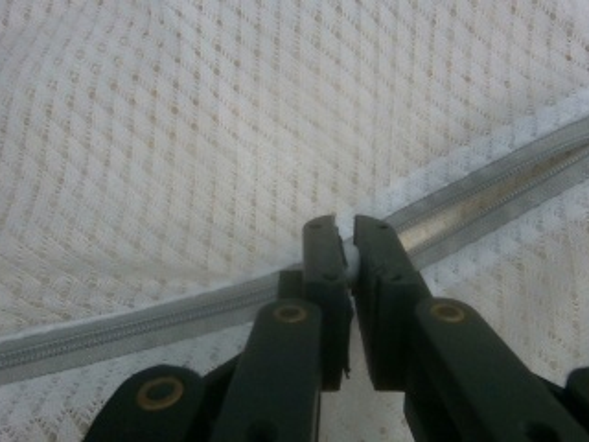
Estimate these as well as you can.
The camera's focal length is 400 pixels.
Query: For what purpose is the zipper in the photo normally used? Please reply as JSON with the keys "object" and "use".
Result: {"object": "zipper", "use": "joining and separating two edges of fabric"}
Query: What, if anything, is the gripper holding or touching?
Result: The gripper has a small whitish piece between the tips of its dark fingers.
Query: Give the depth of the zipper located at <65, 350> relative to the camera. Use centimeters. Roughly is fine.
Result: about 10 cm
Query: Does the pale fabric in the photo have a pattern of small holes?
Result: Yes, the pale fabric has a pattern of small holes.
Query: Measure how much further back the point at <324, 120> is relative to the point at <365, 264>. Use centimeters. Roughly is fine.
Result: about 7 cm
Query: Compared with the point at <376, 288>, is the teeth located at <505, 174> farther from the camera? Yes or no?
Result: yes
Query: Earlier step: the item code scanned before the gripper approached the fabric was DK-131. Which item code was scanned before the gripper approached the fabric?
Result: The item code scanned was DK-131.
